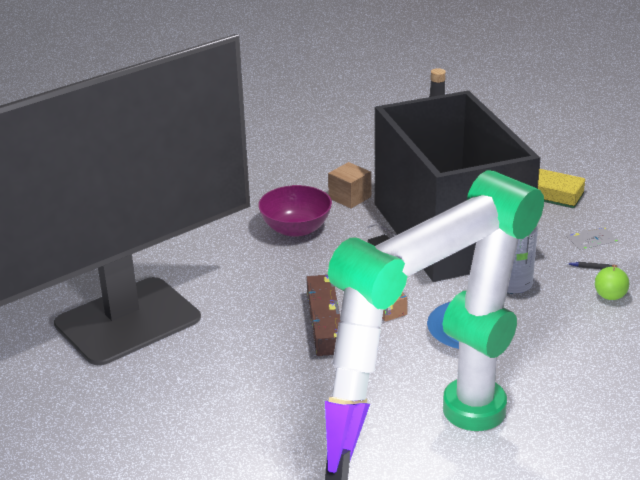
The range from the camera to the bowl at (x=295, y=209) is 7.5 feet.
Looking at the spot at (x=11, y=293) and the card at (x=592, y=238), the camera sits closer to the spot at (x=11, y=293).
From the camera's viewpoint, the farther of the spot at (x=597, y=103) and the sponge at (x=561, y=188) is the spot at (x=597, y=103).
Comparing the spot at (x=398, y=95) and the cube at (x=349, y=185), the smaller distance from the camera belongs to the cube at (x=349, y=185).
The actual distance between the spot at (x=541, y=425) and the sponge at (x=561, y=188) is close to 2.2 feet.
The spot at (x=541, y=425) is at a depth of 5.8 feet.
Along the camera's viewing axis, the spot at (x=321, y=66) is 9.6 feet out.
The camera's distance to the spot at (x=220, y=31) comes out to 10.3 feet.
